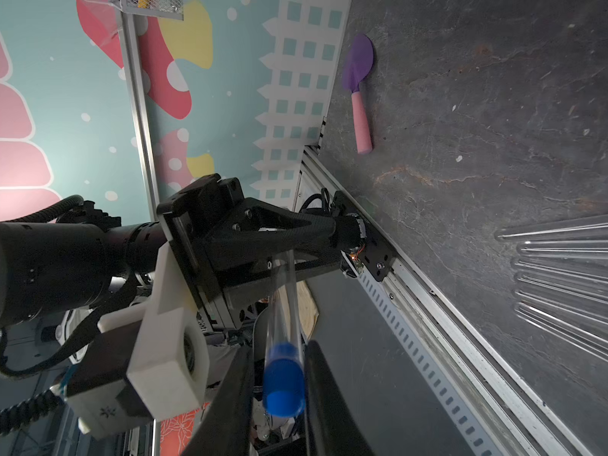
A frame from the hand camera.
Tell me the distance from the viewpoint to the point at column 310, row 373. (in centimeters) 8.2cm.
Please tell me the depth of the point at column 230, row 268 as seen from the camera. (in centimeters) 17.1cm.
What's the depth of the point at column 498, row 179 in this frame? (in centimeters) 30.2cm.
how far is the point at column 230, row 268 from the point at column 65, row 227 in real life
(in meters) 0.111m.
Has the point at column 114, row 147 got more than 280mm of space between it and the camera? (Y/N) Y.
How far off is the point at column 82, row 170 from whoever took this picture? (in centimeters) 52.8cm.
